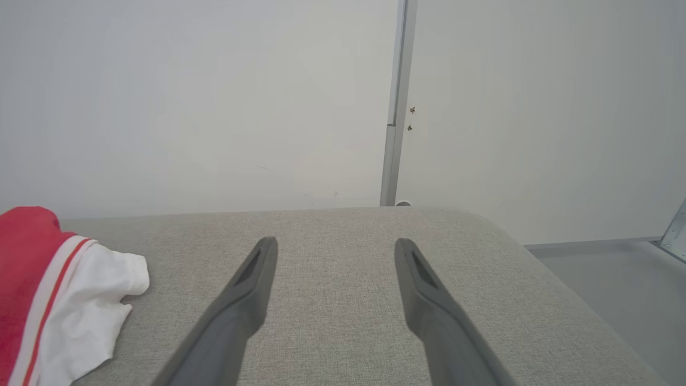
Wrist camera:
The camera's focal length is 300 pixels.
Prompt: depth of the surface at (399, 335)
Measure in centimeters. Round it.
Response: around 26 cm

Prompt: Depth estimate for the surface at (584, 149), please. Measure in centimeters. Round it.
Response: around 76 cm

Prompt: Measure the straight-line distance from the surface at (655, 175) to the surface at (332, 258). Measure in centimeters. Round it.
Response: around 102 cm

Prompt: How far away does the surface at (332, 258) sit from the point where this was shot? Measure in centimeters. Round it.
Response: around 34 cm

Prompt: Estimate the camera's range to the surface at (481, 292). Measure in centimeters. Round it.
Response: around 31 cm

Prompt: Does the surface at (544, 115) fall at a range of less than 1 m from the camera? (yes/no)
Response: yes

